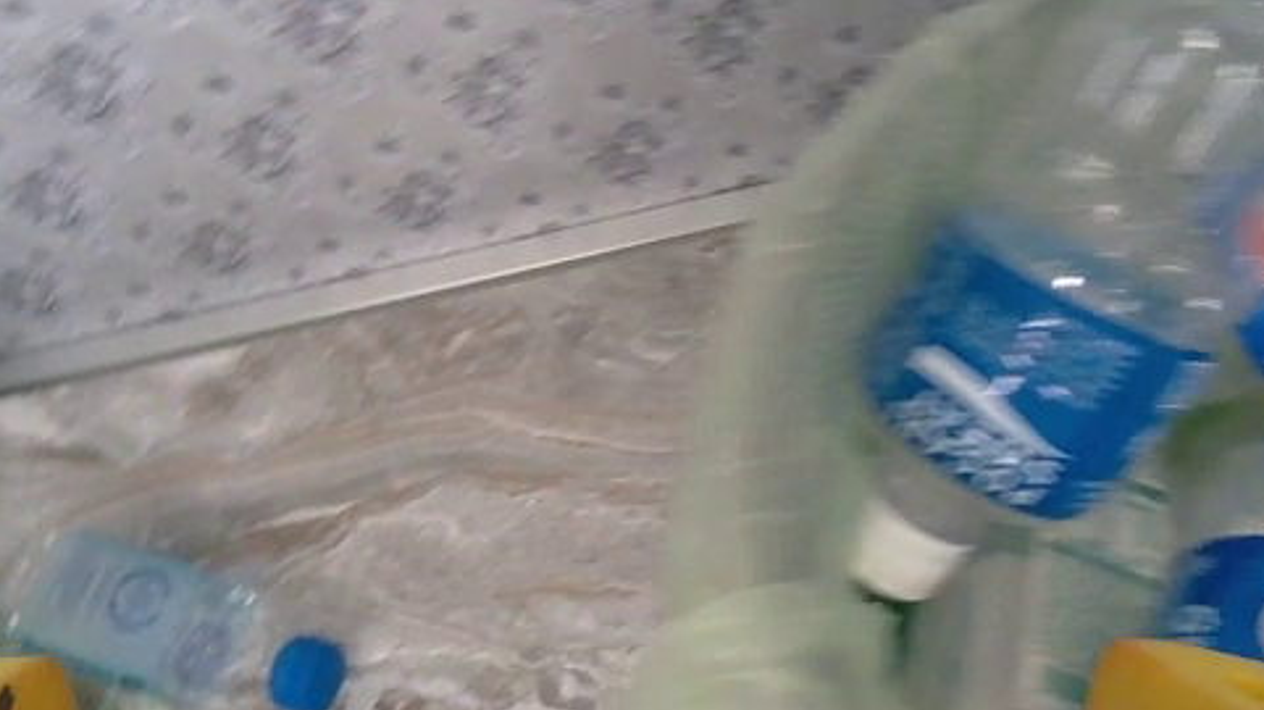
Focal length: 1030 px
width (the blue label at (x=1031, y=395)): 5.7 centimetres
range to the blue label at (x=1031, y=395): 20.8 centimetres
